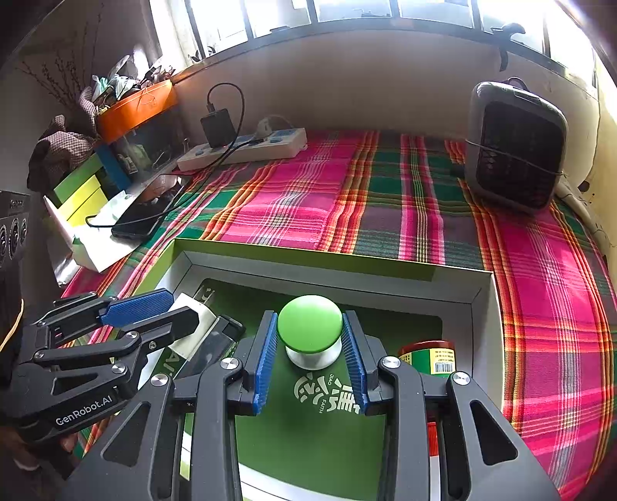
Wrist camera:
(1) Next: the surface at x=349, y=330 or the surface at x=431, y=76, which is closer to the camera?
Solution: the surface at x=349, y=330
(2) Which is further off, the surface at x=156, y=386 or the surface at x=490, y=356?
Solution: the surface at x=490, y=356
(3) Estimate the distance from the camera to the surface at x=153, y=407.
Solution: about 5.1 cm
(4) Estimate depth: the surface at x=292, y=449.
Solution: about 9.8 cm
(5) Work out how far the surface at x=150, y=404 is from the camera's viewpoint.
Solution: about 5.2 cm
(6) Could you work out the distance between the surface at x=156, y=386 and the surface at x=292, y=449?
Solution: about 8.3 cm
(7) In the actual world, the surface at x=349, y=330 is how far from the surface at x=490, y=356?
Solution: about 8.0 cm
